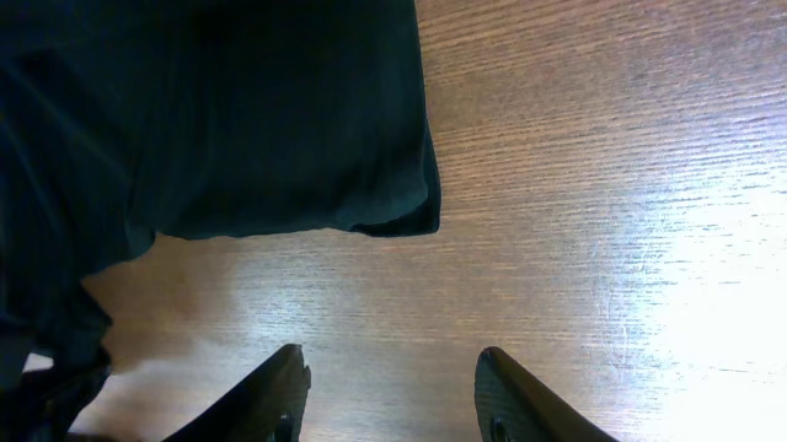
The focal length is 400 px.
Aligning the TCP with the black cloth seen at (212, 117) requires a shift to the left.
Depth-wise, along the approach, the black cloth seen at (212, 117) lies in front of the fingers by 130 mm.
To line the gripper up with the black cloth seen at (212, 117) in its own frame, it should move 90 mm left and 35 mm up.
